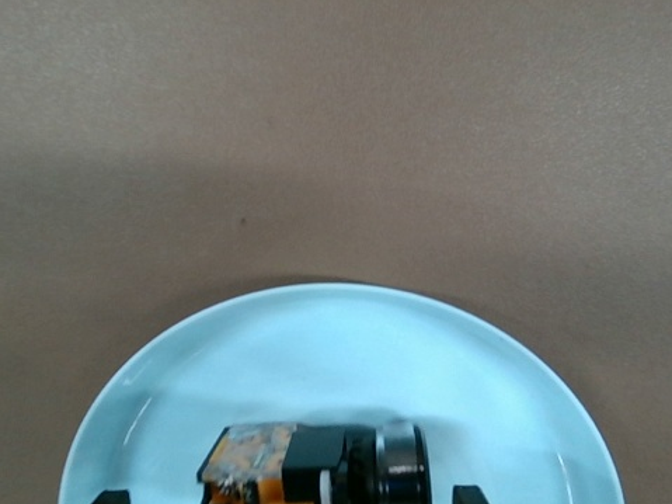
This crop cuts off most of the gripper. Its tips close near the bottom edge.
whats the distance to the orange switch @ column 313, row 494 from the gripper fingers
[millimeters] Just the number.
15
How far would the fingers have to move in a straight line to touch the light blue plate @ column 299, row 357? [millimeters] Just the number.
44
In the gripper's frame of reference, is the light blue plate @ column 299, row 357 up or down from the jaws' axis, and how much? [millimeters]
up: 39
